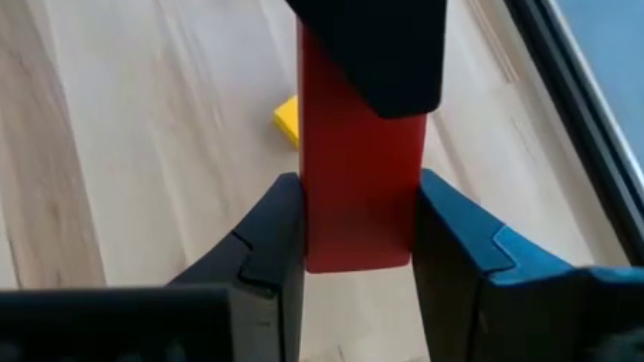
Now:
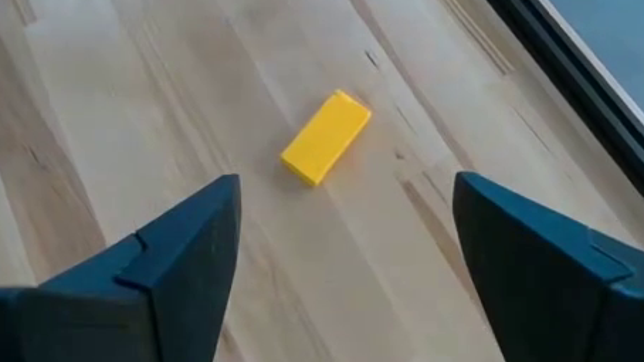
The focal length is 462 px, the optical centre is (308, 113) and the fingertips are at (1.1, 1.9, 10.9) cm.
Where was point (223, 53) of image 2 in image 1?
out of view
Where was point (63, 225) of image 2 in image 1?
[36, 132]
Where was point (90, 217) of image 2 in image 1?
[65, 129]
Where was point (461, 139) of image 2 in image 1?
[453, 134]
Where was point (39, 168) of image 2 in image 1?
[21, 71]
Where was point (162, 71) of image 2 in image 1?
[169, 0]
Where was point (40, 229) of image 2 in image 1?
[12, 133]
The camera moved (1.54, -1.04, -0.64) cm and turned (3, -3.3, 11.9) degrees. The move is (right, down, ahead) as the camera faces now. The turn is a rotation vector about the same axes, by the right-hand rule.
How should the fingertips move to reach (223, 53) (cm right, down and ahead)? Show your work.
Match in image 1: out of view, so can't triangulate
Depth by eye ≈ 33.2 cm
Right of the camera = (x - centre x) × depth / focal length = (223 - 308) × 33.2 / 462 = -6.1 cm
Down from the camera = (y - centre y) × depth / focal length = (53 - 113) × 33.2 / 462 = -4.3 cm
From the fingertips = (right, down, depth) - fingertips = (-6.1, -4.3, 33.2) - (1.1, 1.9, 10.9) = (-7.2, -6.2, 22.3) cm
Between the fingers? no
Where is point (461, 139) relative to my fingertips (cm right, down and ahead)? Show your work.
Match in image 1: (453, 134)
Lens distortion: small
With the camera's turn undone = (453, 134) rotated by (-3, 3.3, -11.9) degrees = (487, 125)
Parallax in x = 487 - 461 = 26 px
Pixels from centre = 487 - 308 = 179 px
Depth = (focal length × move right - pixels from centre × move ahead) / parallax = (462 × 1.54 - 179 × (-0.64)) / 26 = (711.48 - (-114.56)) / 26 = 826.04 / 26 = 31.8 cm
Right of the camera = (x - centre x) × depth / focal length = (461 - 308) × 31.8 / 462 = 10.5 cm
Down from the camera = (y - centre y) × depth / focal length = (139 - 113) × 31.8 / 462 = 1.8 cm
From the fingertips = (right, down, depth) - fingertips = (10.5, 1.8, 31.8) - (1.1, 1.9, 10.9) = (9.4, -0.1, 20.9) cm
Between the fingers? no
